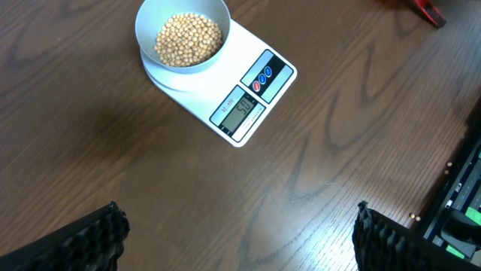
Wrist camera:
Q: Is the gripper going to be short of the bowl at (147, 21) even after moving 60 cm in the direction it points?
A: No.
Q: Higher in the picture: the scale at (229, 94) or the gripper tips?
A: The scale at (229, 94).
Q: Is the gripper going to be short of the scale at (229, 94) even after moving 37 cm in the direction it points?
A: No.
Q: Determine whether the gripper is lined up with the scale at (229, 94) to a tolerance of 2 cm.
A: No.
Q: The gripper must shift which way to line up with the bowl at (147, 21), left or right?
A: Left.
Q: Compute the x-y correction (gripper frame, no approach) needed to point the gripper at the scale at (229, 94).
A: Left 1.9 cm and down 3.1 cm.
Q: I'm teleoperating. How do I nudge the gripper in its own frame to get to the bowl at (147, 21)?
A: Left 12.4 cm, up 6.6 cm and forward 28.1 cm.
